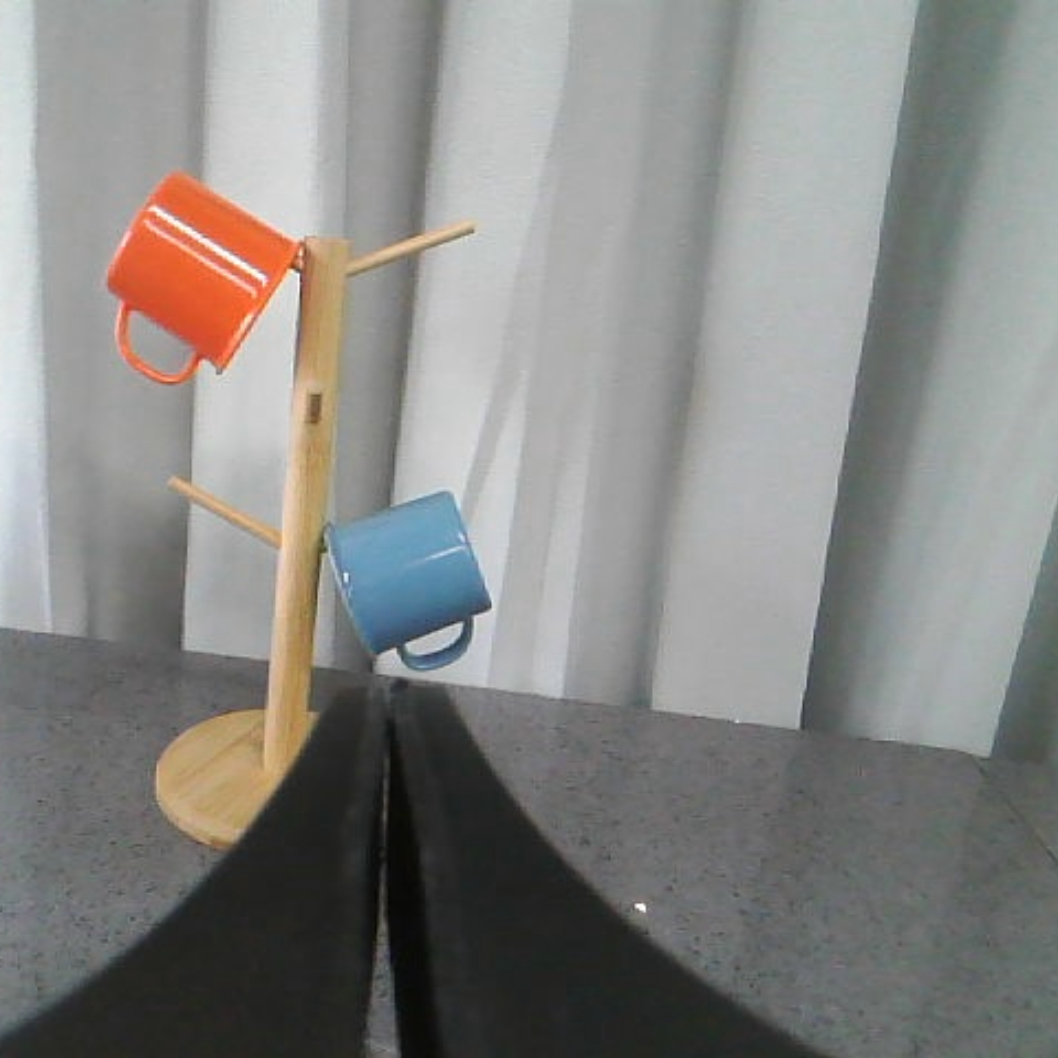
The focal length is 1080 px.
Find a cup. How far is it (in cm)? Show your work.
Pixel: (406, 571)
Edges: (347, 609), (476, 563)
Span in pixels = √((476 − 347)² + (609 − 563)²) = 137 px
Actual span ≈ 6.7 cm
Distance from the camera = focal length × actual span / span in pixels = 1080 × 6.7 / 137 = 52.8 cm
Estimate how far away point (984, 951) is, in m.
0.508
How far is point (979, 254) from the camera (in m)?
0.612
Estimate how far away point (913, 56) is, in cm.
60.3
